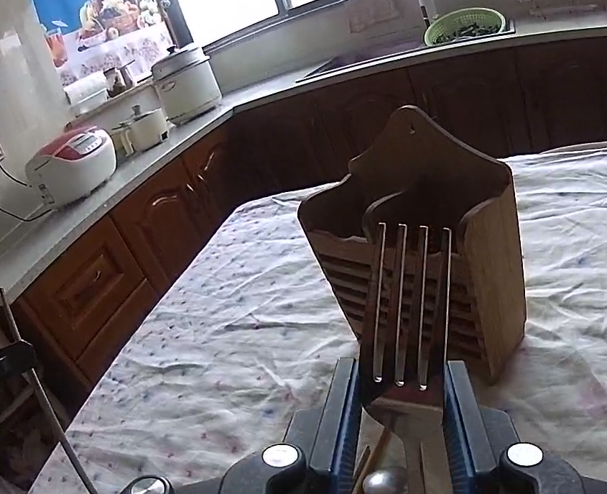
> Which one is more distant from the lens: point (428, 88) or point (137, 62)?
1) point (137, 62)
2) point (428, 88)
1
> How far are point (137, 62) and point (278, 336) from each other?
1) 2.18 metres
2) 4.45 metres
1
> How far is point (428, 88) from point (473, 244)?
1) 1.26 metres
2) 1.82 metres
1
